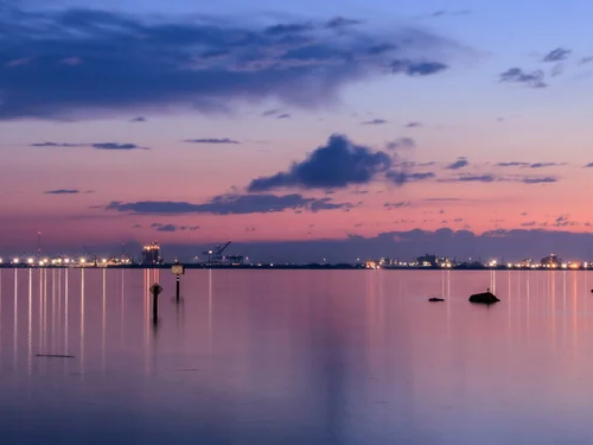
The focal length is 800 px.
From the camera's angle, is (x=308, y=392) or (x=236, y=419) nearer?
(x=236, y=419)

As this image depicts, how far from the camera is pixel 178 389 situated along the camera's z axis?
26.4m

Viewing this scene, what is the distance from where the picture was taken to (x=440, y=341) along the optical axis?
43.4 m

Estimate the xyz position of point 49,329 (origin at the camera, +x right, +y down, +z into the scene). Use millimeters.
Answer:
(-14766, 6375, 47903)

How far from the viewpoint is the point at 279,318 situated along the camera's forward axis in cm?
5934

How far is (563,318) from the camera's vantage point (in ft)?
204

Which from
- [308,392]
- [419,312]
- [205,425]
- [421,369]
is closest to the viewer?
[205,425]

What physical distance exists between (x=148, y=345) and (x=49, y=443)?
20.6 metres

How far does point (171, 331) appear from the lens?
156 ft

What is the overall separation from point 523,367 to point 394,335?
14.5m

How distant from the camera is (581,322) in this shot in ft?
192

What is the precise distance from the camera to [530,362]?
34.8m

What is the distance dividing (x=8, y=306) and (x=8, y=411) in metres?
50.7

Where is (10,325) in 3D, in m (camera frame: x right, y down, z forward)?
(-17.90, 6.45, 50.14)

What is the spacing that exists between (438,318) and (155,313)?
818 inches

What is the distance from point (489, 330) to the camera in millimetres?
49803

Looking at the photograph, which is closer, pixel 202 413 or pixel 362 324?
pixel 202 413

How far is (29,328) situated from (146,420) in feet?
97.6

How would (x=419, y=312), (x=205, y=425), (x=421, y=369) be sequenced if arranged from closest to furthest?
(x=205, y=425)
(x=421, y=369)
(x=419, y=312)

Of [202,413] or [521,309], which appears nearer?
[202,413]

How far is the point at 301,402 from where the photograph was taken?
24501mm

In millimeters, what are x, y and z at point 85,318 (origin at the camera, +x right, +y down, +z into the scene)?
(-14814, 6762, 56466)

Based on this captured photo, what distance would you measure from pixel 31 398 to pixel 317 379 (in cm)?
1013
